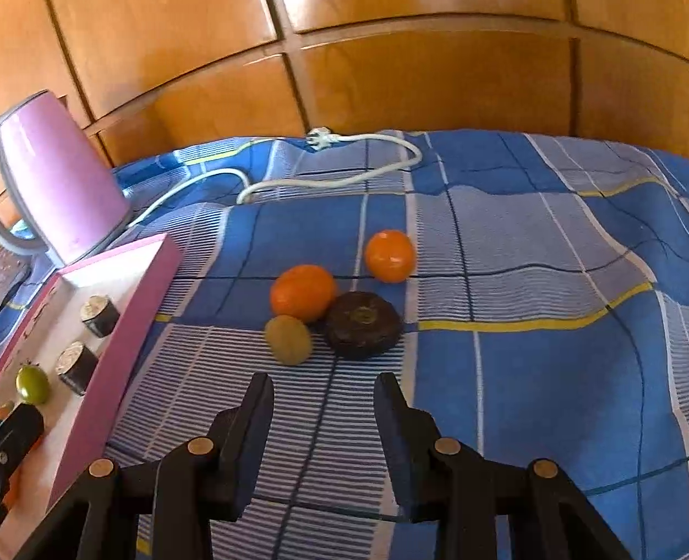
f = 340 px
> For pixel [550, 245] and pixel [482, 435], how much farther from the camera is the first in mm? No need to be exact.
88mm.
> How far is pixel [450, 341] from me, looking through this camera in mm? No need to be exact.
186mm.
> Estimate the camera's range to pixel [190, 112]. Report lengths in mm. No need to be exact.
439mm.
